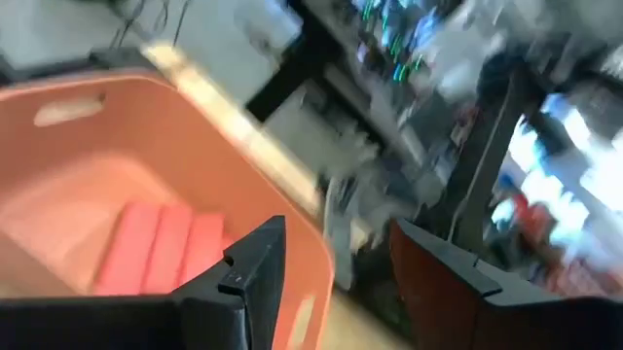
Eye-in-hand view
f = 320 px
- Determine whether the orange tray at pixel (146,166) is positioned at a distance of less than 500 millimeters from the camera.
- yes
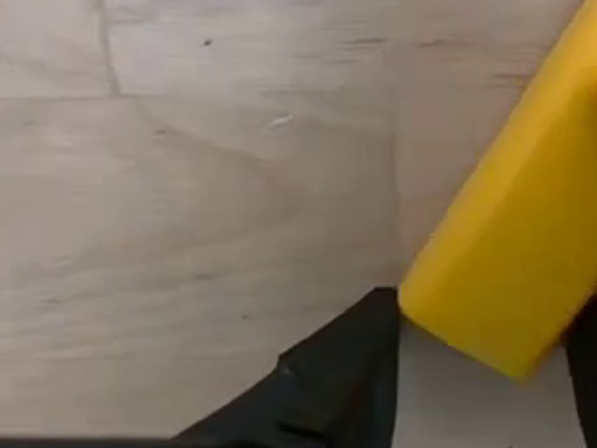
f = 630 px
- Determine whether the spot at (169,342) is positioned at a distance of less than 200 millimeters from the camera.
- yes
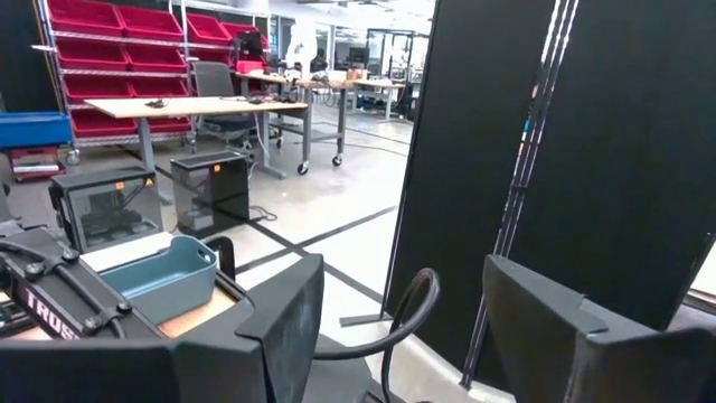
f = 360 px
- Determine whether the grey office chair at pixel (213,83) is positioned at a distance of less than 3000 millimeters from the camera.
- no
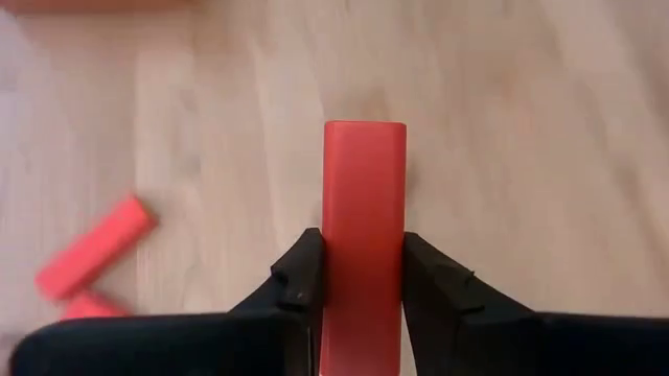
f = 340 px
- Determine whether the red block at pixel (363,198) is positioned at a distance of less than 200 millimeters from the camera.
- yes
